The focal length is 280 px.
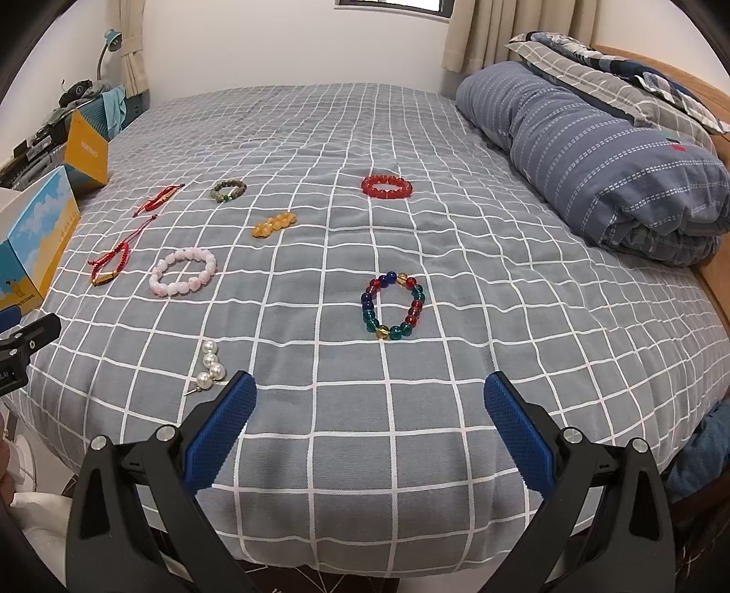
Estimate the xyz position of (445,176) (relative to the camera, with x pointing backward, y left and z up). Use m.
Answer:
(-0.451, -0.127, 0.212)

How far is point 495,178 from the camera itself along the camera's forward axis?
495 mm

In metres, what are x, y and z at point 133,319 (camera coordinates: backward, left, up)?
(-0.186, 0.217, -0.020)

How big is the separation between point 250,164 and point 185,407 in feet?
1.42

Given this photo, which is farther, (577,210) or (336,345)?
(577,210)

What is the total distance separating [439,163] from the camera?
50.3cm

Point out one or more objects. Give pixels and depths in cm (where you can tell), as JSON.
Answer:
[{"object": "multicoloured bead bracelet", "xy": [393, 306]}, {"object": "dark bead bracelet", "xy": [228, 189]}, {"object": "red bead bracelet", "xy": [386, 186]}, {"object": "yellow bead bracelet", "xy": [273, 224]}, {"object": "rolled blue quilt", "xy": [593, 155], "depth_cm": 28.3}]

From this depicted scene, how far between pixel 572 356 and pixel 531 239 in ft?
0.56

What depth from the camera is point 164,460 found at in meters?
0.05

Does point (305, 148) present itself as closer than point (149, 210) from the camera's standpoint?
No

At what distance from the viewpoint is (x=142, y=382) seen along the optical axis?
15.1 centimetres

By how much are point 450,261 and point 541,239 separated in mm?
153

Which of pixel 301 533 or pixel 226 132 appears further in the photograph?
pixel 226 132

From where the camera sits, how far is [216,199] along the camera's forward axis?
0.32m

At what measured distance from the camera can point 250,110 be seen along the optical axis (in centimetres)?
75.0

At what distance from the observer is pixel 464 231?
0.32 m

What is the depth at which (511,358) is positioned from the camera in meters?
0.21

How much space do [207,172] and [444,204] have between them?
1.340 feet
